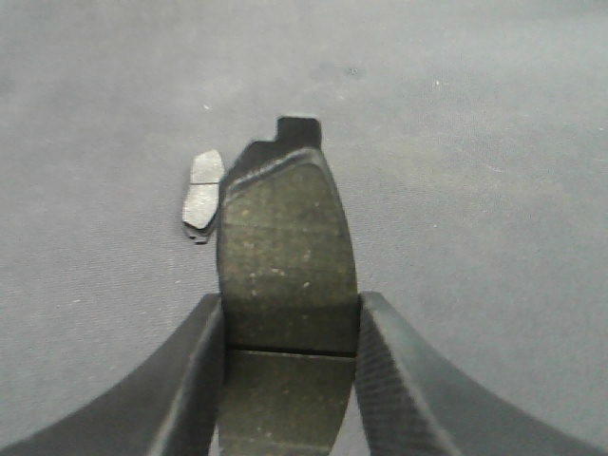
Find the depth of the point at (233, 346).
about 119 mm
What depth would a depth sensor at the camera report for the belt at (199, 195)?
about 431 mm
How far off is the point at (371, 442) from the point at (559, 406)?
about 281 mm
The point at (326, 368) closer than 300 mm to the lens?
yes
